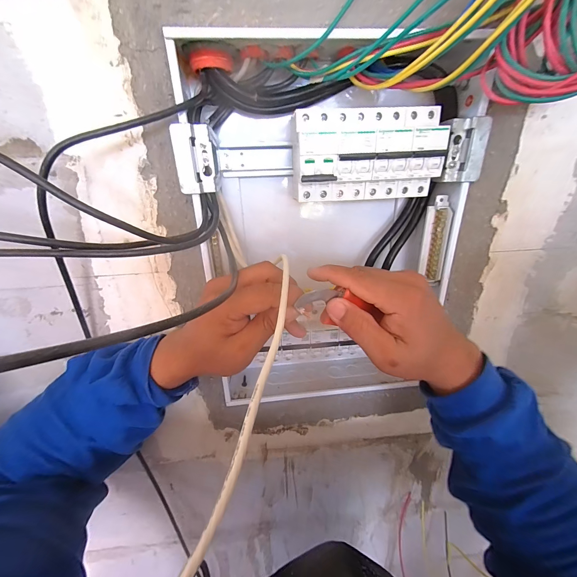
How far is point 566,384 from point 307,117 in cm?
55.1

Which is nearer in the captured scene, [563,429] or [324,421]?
[324,421]

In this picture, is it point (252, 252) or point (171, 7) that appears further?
point (252, 252)

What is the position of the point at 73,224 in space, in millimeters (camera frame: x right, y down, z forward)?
(-210, -63, 269)

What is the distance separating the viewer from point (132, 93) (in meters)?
0.235

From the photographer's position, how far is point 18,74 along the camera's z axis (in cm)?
22.3

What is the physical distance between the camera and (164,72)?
0.230m

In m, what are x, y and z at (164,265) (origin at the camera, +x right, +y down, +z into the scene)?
(-0.133, -0.024, 0.295)

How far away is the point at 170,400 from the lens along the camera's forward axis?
28.3 centimetres

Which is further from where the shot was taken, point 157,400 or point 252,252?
point 252,252

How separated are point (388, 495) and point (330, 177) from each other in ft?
1.823

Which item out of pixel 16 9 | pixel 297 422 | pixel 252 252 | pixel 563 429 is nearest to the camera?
pixel 16 9

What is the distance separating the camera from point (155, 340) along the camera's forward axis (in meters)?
0.293

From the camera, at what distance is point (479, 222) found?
31.0cm

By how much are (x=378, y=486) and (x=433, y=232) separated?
1.479 ft

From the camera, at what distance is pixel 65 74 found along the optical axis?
22.6cm

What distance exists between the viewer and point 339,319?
0.789 feet

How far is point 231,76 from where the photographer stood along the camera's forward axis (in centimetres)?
27.3

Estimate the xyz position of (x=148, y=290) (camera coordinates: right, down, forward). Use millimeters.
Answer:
(-156, 2, 307)

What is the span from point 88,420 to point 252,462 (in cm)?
26.0

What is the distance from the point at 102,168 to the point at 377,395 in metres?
0.426

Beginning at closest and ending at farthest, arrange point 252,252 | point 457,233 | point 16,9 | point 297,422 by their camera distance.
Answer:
point 16,9 < point 457,233 < point 252,252 < point 297,422

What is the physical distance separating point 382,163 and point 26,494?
45.8 cm
